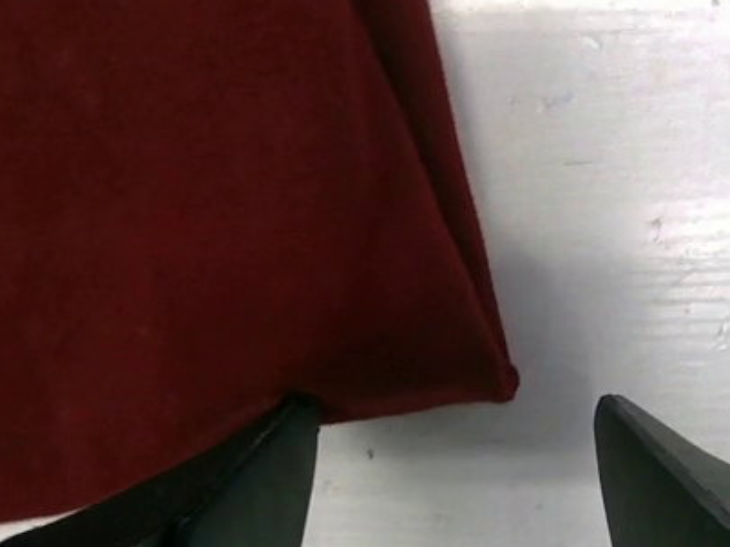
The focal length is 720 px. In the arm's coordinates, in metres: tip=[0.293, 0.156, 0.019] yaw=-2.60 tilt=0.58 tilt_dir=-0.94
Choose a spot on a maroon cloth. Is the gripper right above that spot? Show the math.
Maroon cloth: at (171, 201)
Going straight down, the gripper lands at: (456, 404)
Error right in the image ≈ -0.053 m
Error up in the image ≈ 0.044 m
Image right, in the arm's axes = (cos(yaw), sin(yaw)) = (cos(-2.60), sin(-2.60)) = (-0.857, -0.516)
Image up, in the arm's axes = (-sin(yaw), cos(yaw)) = (0.516, -0.857)
Move = error right × image right + error up × image up = -0.053 × (-0.857, -0.516) + 0.044 × (0.516, -0.857) = (0.068, -0.010) m
New position = tip + move = (0.293, 0.156) + (0.068, -0.010) = (0.361, 0.146) m
Length of the move = √(0.068² + (-0.010)²) = 0.069 m
Lined up (within 0.02 m)? 0.069 ≥ 0.02, so no
